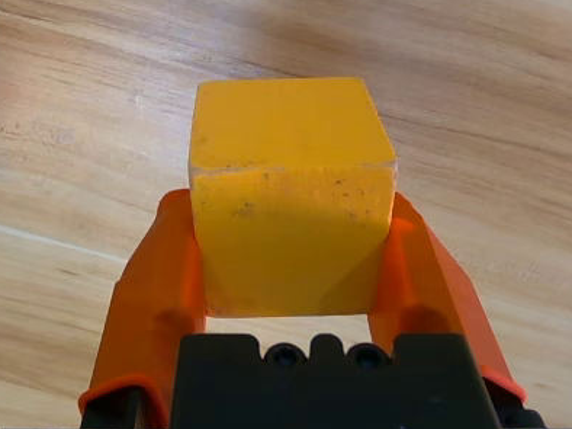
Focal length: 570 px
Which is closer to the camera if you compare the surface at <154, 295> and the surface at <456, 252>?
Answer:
The surface at <154, 295>
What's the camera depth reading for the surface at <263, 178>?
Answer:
108mm
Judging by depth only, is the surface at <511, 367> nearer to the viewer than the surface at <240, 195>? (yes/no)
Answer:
No
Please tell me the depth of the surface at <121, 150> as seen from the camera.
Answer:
236mm
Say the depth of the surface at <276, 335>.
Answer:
275mm
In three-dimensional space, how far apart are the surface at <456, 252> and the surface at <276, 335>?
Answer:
92mm
